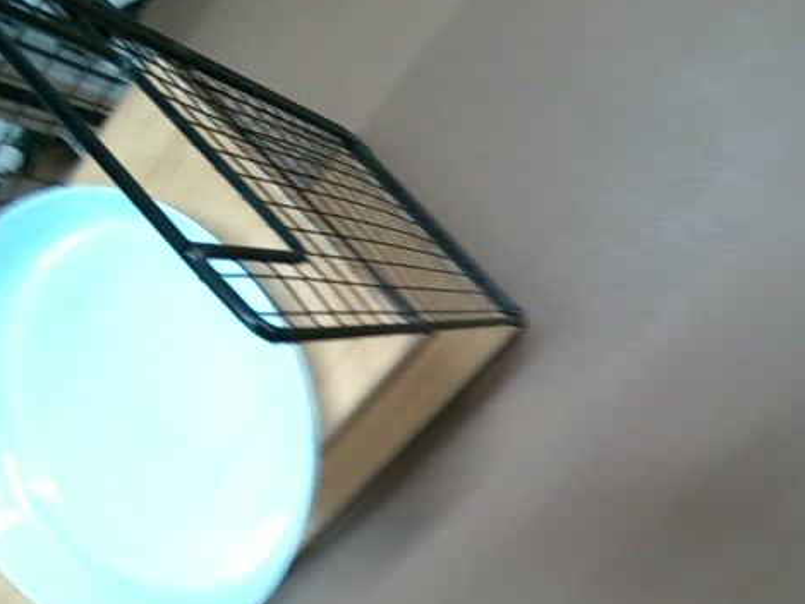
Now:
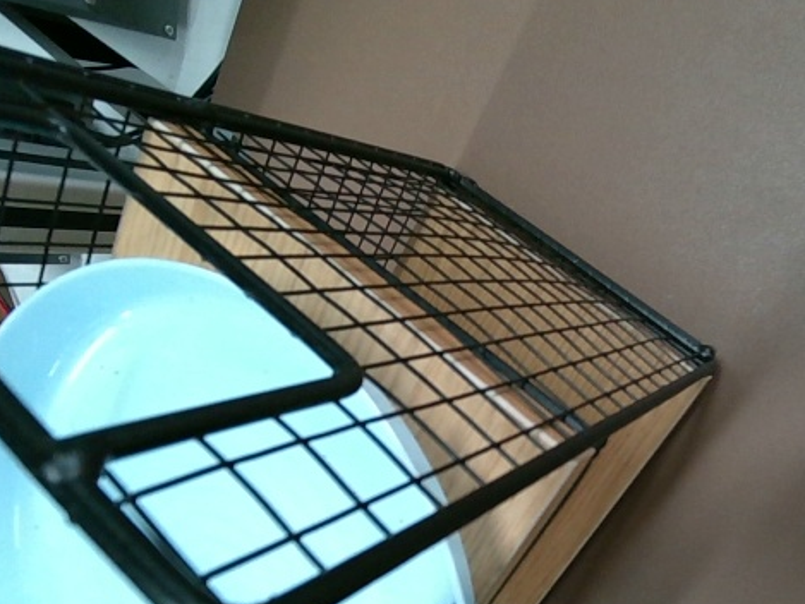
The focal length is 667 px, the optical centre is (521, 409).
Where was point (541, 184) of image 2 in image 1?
[421, 163]
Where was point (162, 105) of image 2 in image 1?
[163, 47]
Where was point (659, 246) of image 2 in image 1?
[499, 229]
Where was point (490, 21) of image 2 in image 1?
[403, 29]
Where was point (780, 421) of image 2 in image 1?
[559, 369]
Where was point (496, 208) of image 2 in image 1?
[382, 173]
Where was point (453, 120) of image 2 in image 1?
[361, 96]
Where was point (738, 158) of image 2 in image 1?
[562, 181]
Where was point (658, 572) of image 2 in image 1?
[459, 469]
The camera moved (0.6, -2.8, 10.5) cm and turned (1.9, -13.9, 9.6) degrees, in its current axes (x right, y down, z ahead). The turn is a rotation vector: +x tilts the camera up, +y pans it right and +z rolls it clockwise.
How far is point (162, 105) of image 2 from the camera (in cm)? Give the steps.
Match in image 1: (163, 47)
Lens distortion: small
Without the rotation = (163, 47) rotated by (-1.9, 13.9, -9.6) degrees = (308, 153)
Shift in x = 308 − 162 = 146 px
Pixels from centre = 308 − 521 = -213 px
Depth = (focal length × move right − pixels from centre × move ahead) ÷ shift = (667 × 0.6 − (-213) × 10.5) ÷ 146 = (400.2 − (-2236.5)) ÷ 146 = 2636.7 ÷ 146 = 18.1 cm
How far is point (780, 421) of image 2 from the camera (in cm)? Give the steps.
Match in image 1: (559, 369)
Lens distortion: small
Without the rotation = (559, 369) rotated by (-1.9, 13.9, -9.6) degrees = (720, 370)
Shift in x = 720 − 780 = -60 px
Pixels from centre = 720 − 521 = 199 px
Depth = (focal length × move right − pixels from centre × move ahead) ÷ shift = (667 × 0.6 − 199 × 10.5) ÷ (-60) = (400.2 − 2089.5) ÷ (-60) = -1689.3 ÷ (-60) = 28.2 cm
